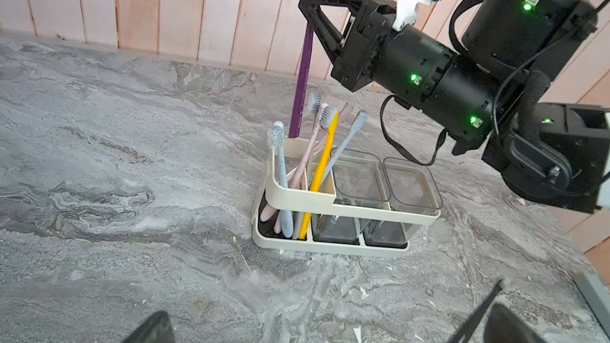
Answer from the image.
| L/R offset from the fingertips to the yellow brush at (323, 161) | Left by 0.006 m. |
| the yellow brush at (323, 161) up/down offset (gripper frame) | Down by 0.092 m. |
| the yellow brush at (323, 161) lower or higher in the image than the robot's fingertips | Higher. |
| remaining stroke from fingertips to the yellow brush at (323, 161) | 0.236 m. |
